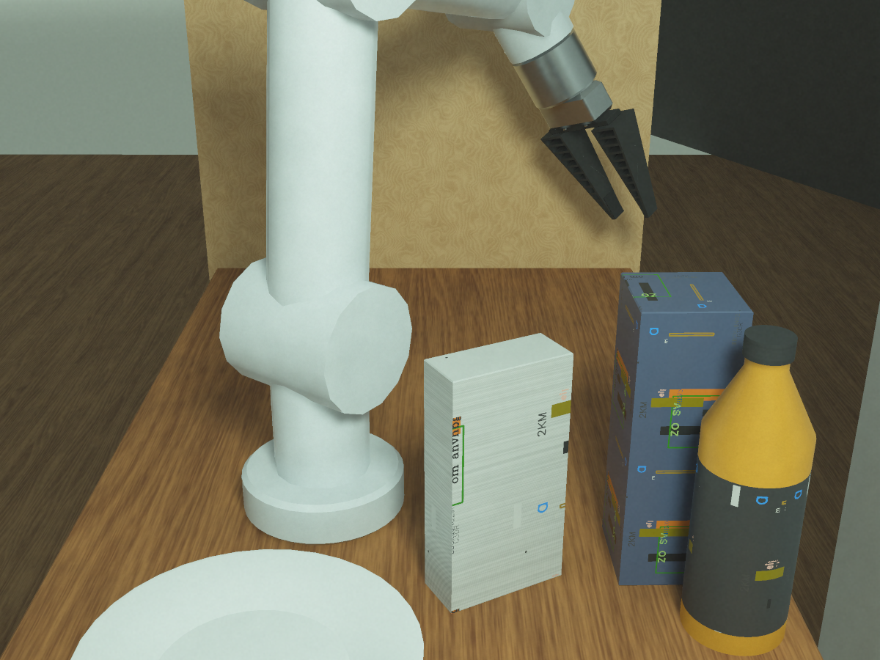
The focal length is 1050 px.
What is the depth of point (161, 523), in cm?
80.3
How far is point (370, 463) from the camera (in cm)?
81.7
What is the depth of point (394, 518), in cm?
81.0
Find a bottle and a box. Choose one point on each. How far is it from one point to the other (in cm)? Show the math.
Bottle: at (749, 502), depth ≈ 62.4 cm
Box: at (495, 468), depth ≈ 67.7 cm
Offset across the image ≈ 14.8 cm
Depth offset = 67.7 - 62.4 = 5.3 cm
Total distance = √(offset across the image² + depth offset²) = √(14.8² + 5.3²) = 15.7 cm
